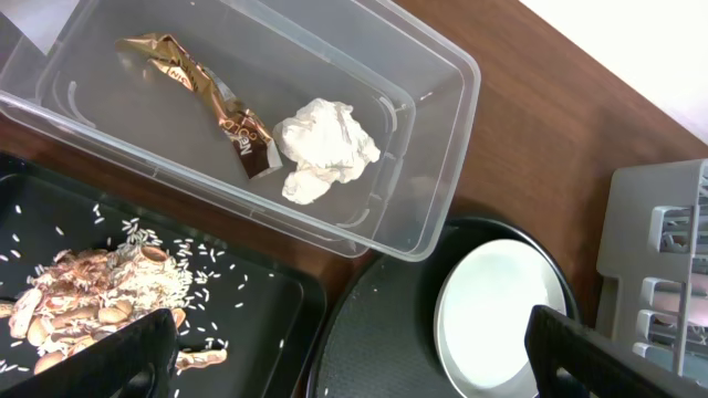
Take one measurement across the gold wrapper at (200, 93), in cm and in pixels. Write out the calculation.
True span ≈ 14.0 cm
Edges: (143, 35), (275, 169)
Apparent span = √((275 - 143)² + (169 - 35)²) = 188 px
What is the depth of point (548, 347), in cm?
8.5
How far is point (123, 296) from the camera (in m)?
0.272
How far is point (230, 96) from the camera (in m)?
0.308
